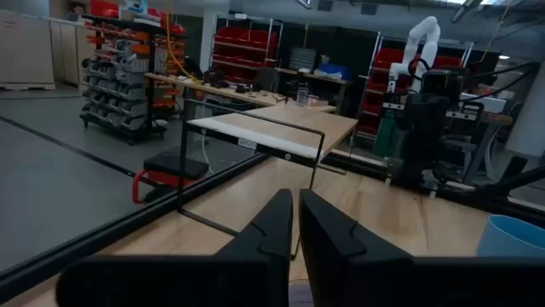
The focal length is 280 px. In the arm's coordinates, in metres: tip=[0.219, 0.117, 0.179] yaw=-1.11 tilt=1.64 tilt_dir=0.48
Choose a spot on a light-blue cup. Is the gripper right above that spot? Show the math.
Light-blue cup: pixel (512, 239)
Going straight down, the gripper lands: below the picture
Gap right in the picture: about 0.282 m
Gap up in the picture: about 0.179 m
Picture right, in the arm's axes = (cos(yaw), sin(yaw)) = (cos(-1.11), sin(-1.11)) = (0.445, -0.896)
Picture up, in the arm's axes = (-sin(yaw), cos(yaw)) = (0.896, 0.445)
Move = gap right * picture right + gap up * picture up = 0.282 * (0.445, -0.896) + 0.179 * (0.896, 0.445) = (0.286, -0.173) m
New position = tip + move = (0.219, 0.117) + (0.286, -0.173) = (0.505, -0.056) m
Distance to move = sqrt(0.286^2 + (-0.173)^2) = 0.334 m
Lined up (within 0.02 m)? 0.334 >= 0.02, so no
